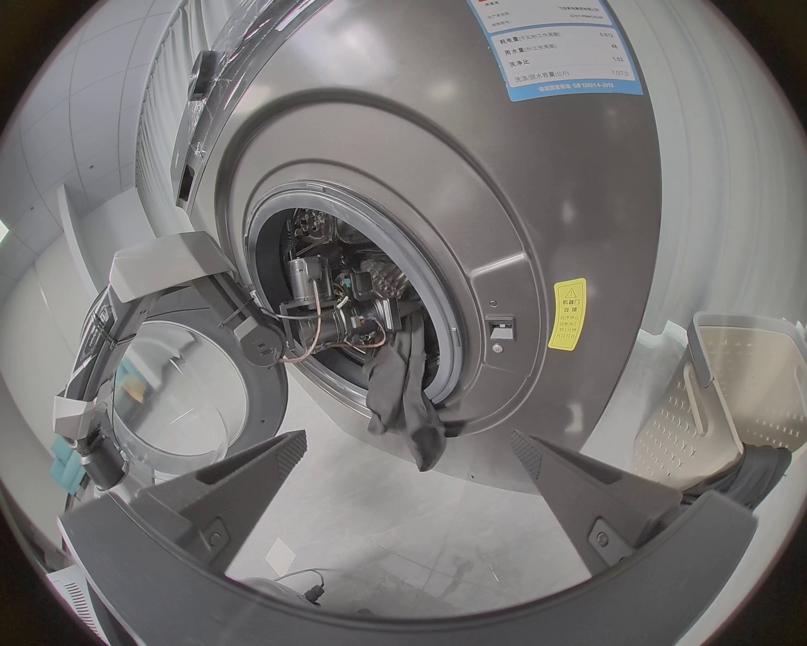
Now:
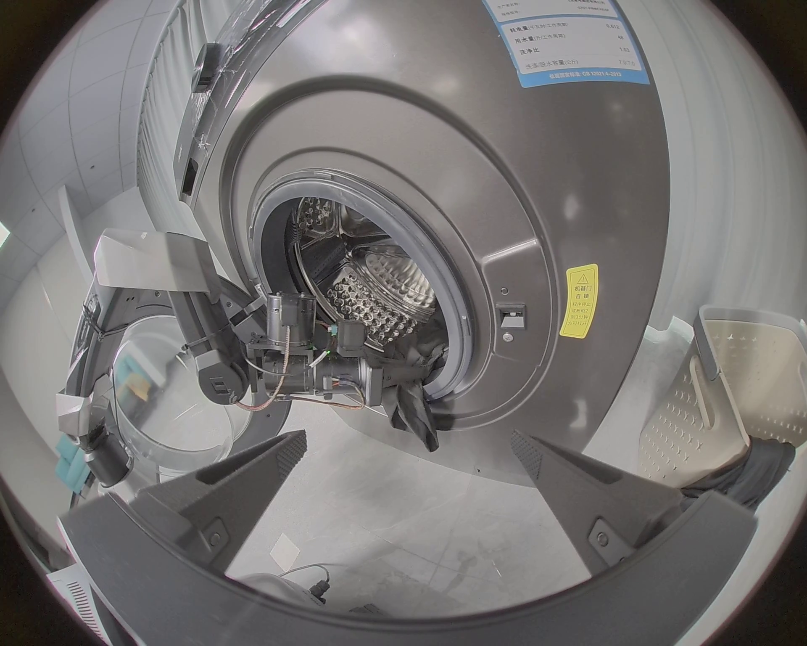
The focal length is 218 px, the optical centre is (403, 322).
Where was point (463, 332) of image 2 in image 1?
[454, 343]
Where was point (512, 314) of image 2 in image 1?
[501, 326]
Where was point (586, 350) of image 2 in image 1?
[579, 357]
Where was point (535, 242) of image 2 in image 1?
[523, 256]
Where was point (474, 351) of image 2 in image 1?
[464, 361]
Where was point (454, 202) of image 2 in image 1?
[443, 216]
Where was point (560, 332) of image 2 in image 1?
[549, 344]
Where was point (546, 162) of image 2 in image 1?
[534, 176]
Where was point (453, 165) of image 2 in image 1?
[441, 179]
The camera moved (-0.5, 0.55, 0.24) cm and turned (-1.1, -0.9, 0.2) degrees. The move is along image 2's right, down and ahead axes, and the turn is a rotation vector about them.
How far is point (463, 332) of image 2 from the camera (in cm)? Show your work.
Same point in image 1: (454, 343)
Lens distortion: small
With the camera's turn undone = (454, 343) rotated by (1.1, 0.9, -0.2) degrees = (458, 339)
Parallax in y = 339 - 332 = 7 px, too small to triangulate
Estimated depth ≈ 18.2 cm
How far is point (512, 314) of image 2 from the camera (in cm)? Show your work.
Same point in image 1: (501, 326)
Lens distortion: small
With the camera's turn undone = (501, 326) rotated by (1.1, 0.9, -0.2) degrees = (505, 321)
Parallax in x = 505 - 512 = -7 px, too small to triangulate
Estimated depth ≈ 15.2 cm
